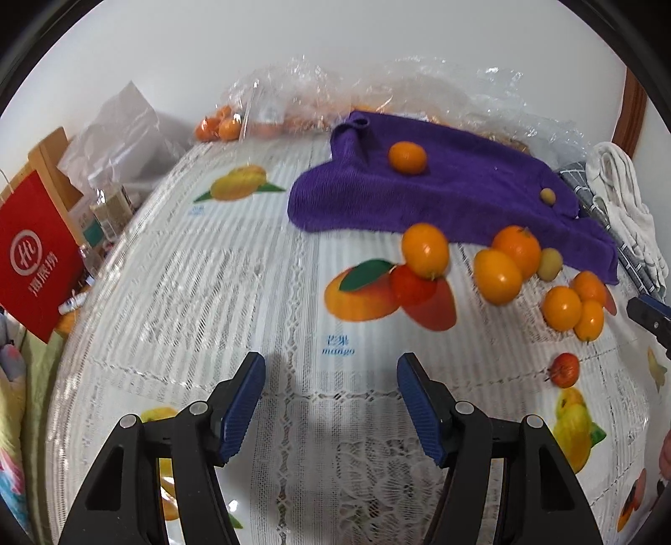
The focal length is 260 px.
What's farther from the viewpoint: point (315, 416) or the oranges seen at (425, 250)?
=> the oranges seen at (425, 250)
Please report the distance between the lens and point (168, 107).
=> 13.5 inches
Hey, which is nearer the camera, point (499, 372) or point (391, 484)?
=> point (391, 484)
